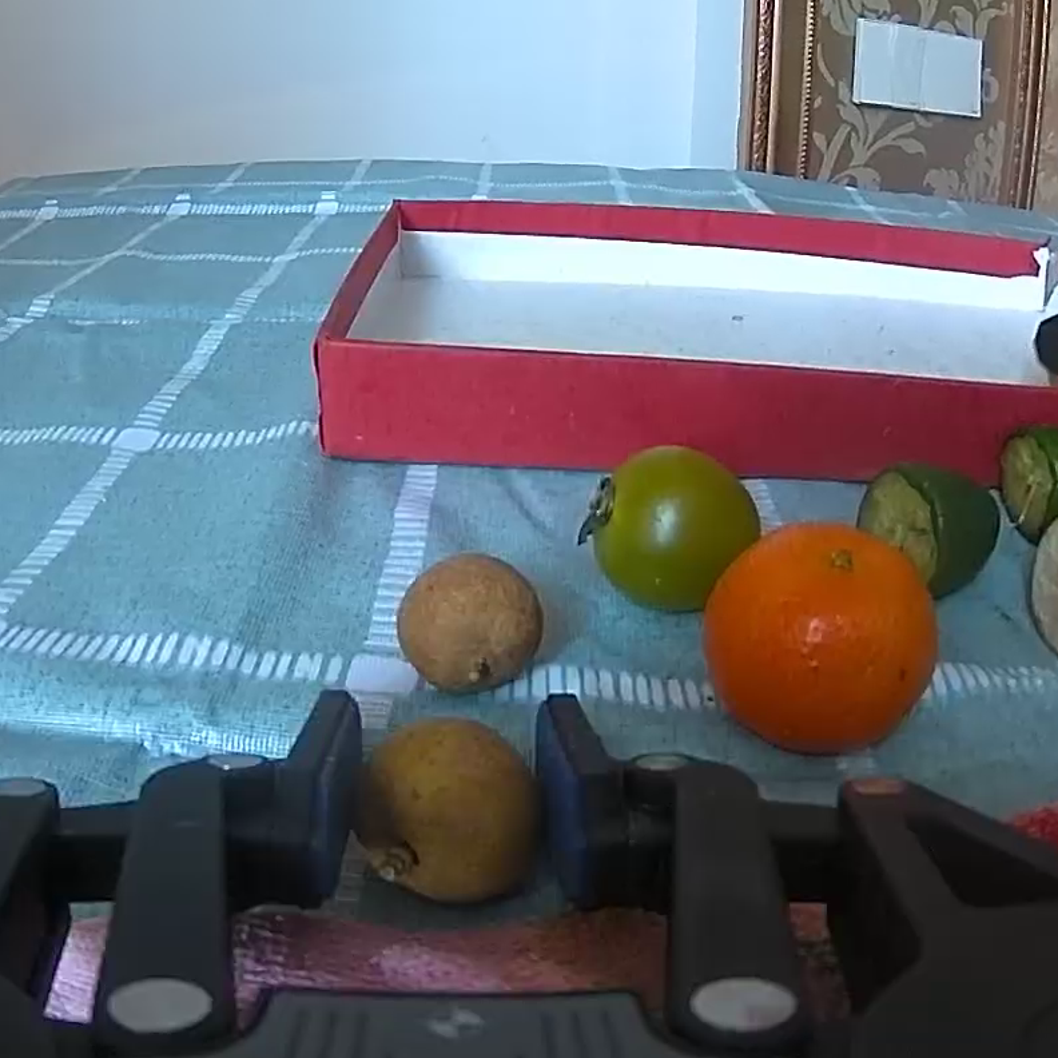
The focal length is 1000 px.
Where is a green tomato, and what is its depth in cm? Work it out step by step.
Position in the image: (675, 525)
Opposite edges: (617, 591), (717, 462)
Apparent size = √((717 − 617)² + (591 − 462)²) = 163 px
Actual size ≈ 3.4 cm
Distance from the camera = focal length × actual size / apparent size = 1000 × 3.4 / 163 = 20.9 cm
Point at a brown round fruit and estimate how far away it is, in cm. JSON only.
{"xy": [448, 810], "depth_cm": 12.5}
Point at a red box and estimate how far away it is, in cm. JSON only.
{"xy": [535, 409], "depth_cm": 26.1}
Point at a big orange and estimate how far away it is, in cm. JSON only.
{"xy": [822, 636], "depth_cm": 15.9}
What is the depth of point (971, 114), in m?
0.942
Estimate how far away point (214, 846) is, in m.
0.083
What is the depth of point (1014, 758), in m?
0.165
